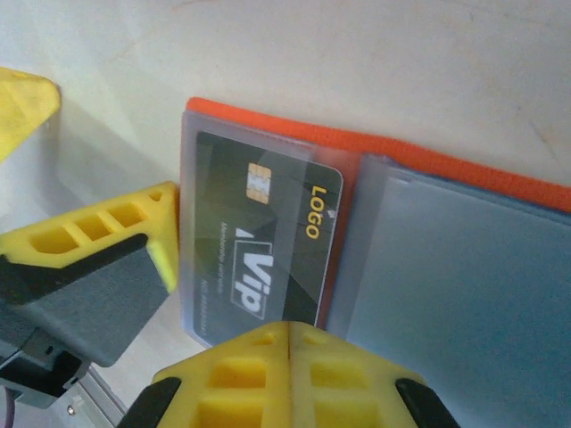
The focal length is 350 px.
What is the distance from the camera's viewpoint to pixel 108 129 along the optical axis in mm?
163

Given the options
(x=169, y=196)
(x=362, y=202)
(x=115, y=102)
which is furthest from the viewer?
(x=115, y=102)

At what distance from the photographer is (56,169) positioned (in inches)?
8.10

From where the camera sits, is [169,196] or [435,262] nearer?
[435,262]

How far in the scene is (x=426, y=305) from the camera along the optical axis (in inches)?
3.75

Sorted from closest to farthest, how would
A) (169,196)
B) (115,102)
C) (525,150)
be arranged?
(525,150) → (169,196) → (115,102)

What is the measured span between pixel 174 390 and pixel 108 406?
25.9 cm

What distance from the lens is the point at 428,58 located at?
8.1 centimetres

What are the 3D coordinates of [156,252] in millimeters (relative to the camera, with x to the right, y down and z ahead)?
(-42, 13, 114)

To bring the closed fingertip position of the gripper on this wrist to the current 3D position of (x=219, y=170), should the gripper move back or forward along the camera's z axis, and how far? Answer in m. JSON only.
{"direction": "forward", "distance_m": 0.023}

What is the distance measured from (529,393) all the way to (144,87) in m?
0.16

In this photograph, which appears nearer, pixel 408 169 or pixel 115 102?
pixel 408 169

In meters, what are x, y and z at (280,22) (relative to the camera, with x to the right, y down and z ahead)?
(-0.001, -0.055, 0.100)

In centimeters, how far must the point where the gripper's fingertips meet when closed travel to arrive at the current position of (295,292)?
2.3

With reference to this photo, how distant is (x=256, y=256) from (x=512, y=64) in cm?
8.7

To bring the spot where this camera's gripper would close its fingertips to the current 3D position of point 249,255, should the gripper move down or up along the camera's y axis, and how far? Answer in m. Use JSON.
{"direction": "up", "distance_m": 0.019}

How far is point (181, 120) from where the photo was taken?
0.439 ft

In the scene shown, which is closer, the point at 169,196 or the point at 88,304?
the point at 88,304

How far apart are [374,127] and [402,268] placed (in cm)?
3.9

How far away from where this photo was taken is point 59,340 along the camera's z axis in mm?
106

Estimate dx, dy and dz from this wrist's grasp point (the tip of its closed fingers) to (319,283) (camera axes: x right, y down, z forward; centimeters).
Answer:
(1.0, -1.2, 1.7)

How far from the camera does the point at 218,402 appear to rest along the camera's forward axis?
5.9 centimetres

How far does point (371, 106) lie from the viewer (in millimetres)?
92

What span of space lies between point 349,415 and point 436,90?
0.07 m

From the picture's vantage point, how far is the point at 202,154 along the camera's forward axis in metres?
0.12

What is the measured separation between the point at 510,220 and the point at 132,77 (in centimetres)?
14.3

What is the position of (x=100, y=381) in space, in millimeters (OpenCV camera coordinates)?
(-137, 125, 260)
